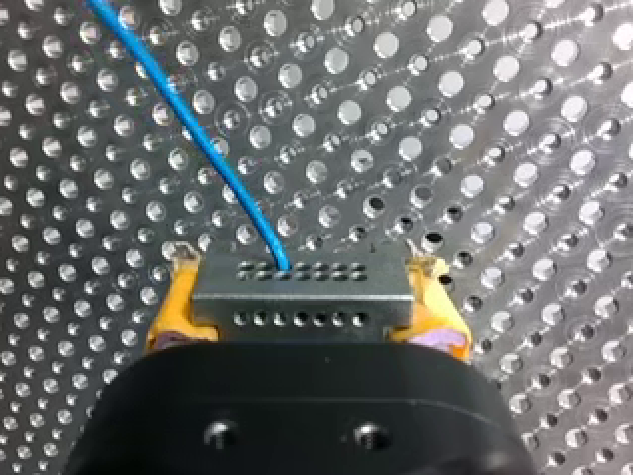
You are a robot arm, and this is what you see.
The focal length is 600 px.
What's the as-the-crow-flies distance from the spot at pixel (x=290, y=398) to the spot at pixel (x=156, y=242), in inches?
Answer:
Best guess: 8.5 in.
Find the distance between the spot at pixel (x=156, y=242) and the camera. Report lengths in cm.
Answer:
Maybe 28.1 cm.
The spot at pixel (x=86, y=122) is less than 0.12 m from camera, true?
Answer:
No.
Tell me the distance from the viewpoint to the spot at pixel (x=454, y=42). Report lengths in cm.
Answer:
22.4 cm from the camera.
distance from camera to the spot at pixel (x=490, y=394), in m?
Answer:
The spot at pixel (x=490, y=394) sits about 0.085 m away.
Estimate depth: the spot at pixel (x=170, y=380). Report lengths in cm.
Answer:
The spot at pixel (x=170, y=380) sits about 8.1 cm away.
